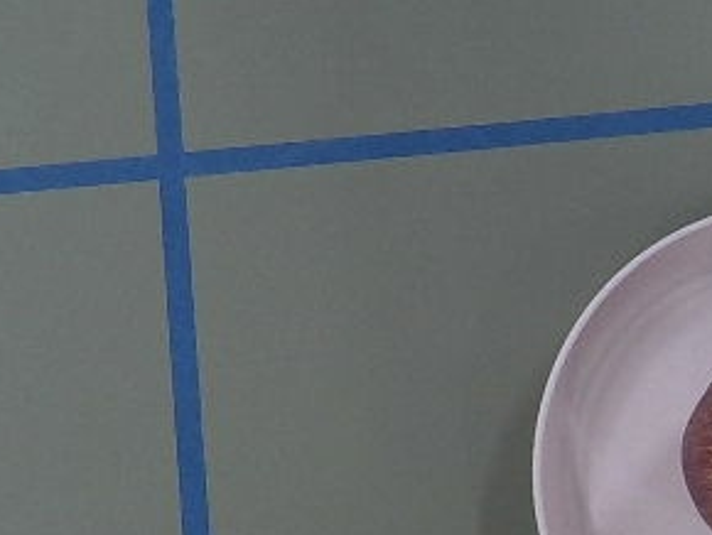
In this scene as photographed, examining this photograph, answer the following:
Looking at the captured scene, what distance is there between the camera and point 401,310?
43.6 cm

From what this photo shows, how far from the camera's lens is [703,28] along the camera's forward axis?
45.3 cm

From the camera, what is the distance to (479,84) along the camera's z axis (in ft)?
1.493

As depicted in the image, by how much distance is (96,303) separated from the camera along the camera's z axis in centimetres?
44.6

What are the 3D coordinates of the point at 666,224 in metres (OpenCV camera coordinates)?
(0.120, -0.017, 0.435)

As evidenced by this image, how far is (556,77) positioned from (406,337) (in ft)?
0.391

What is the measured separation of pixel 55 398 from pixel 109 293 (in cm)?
4.5

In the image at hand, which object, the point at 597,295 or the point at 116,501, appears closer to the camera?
the point at 597,295

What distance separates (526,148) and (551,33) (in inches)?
1.91

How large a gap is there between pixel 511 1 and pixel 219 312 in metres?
0.169

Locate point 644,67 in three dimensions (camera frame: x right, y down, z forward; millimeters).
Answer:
(114, -79, 451)

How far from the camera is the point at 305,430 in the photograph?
42.7 cm

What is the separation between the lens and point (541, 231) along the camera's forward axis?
1.438 ft

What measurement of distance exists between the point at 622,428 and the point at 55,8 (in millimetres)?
276

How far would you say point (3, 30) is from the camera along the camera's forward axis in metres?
0.477

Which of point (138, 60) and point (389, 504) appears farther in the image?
point (138, 60)

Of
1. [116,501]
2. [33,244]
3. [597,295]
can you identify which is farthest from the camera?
[33,244]

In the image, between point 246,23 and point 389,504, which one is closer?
point 389,504

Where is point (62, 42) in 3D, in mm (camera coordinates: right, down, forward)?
(-114, -87, 474)

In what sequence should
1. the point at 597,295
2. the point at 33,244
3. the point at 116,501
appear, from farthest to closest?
the point at 33,244 > the point at 116,501 > the point at 597,295

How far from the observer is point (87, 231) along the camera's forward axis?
45.4 cm

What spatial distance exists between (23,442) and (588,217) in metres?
0.230

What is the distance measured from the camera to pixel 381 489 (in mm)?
419
